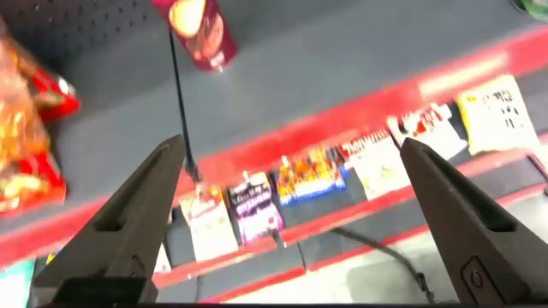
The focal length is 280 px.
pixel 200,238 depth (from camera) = 70cm
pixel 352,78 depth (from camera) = 31cm
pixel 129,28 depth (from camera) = 47cm
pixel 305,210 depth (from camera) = 68cm
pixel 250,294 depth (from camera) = 108cm
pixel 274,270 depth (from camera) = 101cm
